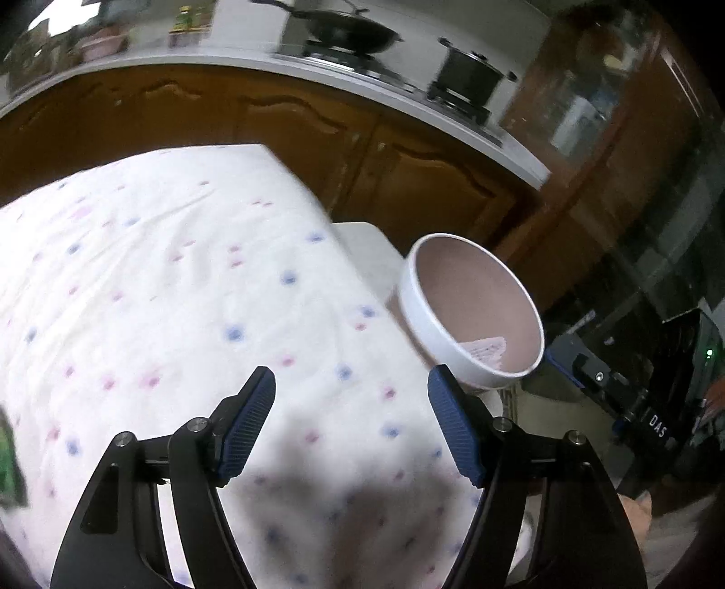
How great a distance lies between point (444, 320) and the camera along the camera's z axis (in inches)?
17.34

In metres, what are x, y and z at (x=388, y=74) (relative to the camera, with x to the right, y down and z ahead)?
(0.159, -0.907, 0.861)

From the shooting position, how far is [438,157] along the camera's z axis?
2.131 ft

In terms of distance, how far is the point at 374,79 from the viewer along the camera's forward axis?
59.2 cm

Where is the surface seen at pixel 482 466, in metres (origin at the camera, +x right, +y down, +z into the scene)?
(0.038, 0.048, 0.063)

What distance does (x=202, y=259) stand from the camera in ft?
0.742

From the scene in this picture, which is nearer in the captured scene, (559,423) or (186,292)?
(186,292)

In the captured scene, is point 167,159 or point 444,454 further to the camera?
point 167,159

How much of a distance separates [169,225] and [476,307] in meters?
0.421

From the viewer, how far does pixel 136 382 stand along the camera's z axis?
147mm

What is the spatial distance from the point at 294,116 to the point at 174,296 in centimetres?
65.1

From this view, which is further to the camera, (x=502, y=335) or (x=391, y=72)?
(x=391, y=72)

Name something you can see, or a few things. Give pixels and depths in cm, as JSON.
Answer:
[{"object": "white trash bin", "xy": [435, 331], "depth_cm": 24.0}, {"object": "table", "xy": [181, 281], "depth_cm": 20.7}]

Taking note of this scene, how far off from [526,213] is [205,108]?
102.1 centimetres

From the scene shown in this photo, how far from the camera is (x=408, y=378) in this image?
22.2 centimetres

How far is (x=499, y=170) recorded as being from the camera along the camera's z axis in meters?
0.625

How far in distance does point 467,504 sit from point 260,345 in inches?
8.21

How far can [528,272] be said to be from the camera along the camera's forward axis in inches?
27.62
